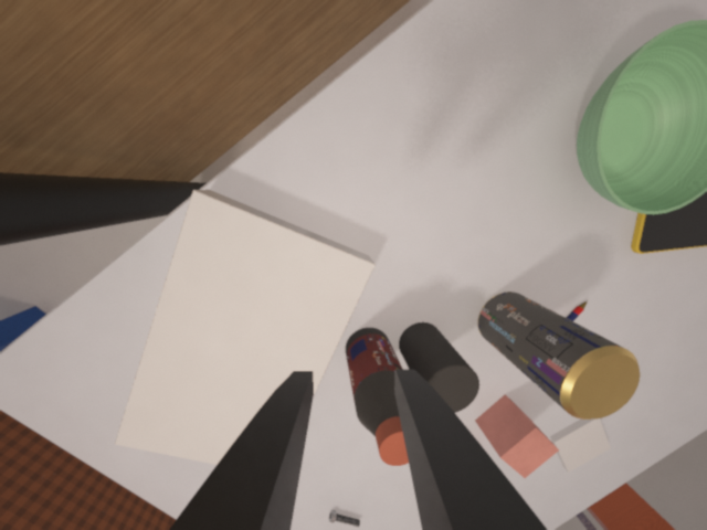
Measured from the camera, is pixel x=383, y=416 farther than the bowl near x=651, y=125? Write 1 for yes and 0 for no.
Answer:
0
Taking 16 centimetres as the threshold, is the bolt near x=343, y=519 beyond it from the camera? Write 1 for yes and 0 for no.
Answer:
1
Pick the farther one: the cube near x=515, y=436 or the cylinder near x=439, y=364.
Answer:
the cube
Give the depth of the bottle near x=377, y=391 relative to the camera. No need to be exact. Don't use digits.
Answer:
twenty-two centimetres
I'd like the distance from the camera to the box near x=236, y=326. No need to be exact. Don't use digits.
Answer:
twenty-five centimetres
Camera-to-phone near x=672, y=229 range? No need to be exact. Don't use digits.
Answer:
thirty-two centimetres
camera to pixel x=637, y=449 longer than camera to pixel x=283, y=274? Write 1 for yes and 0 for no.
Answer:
1
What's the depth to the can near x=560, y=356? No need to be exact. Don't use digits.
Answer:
twenty-two centimetres
